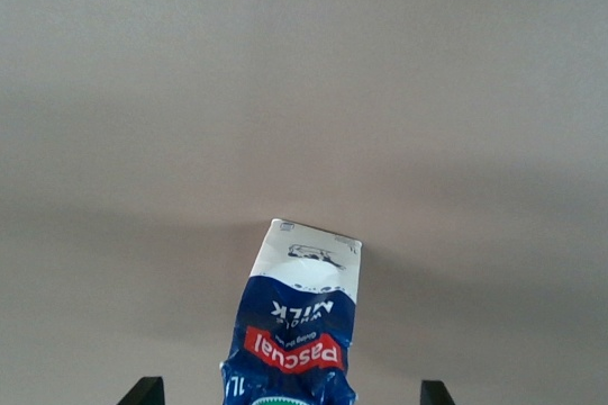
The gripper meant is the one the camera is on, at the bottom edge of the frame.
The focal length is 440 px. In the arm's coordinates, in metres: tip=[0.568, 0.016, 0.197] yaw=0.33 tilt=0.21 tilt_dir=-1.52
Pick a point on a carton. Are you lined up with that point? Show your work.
Carton: at (296, 332)
Where the gripper would land: (316, 271)
Offset right in the picture ≈ -0.008 m
Offset up in the picture ≈ -0.010 m
Picture right, in the arm's axes = (cos(yaw), sin(yaw)) = (cos(0.33), sin(0.33)) = (0.946, 0.324)
Picture up, in the arm's axes = (-sin(yaw), cos(yaw)) = (-0.324, 0.946)
Move = offset right × picture right + offset up × picture up = -0.008 × (0.946, 0.324) + (-0.010) × (-0.324, 0.946) = (-0.004, -0.012) m
Goal = tip + move = (0.568, 0.016) + (-0.004, -0.012) = (0.564, 0.004) m
Distance to move = √((-0.004)² + (-0.012)²) = 0.013 m
Lined up (within 0.02 m)? 0.013 < 0.02, so yes
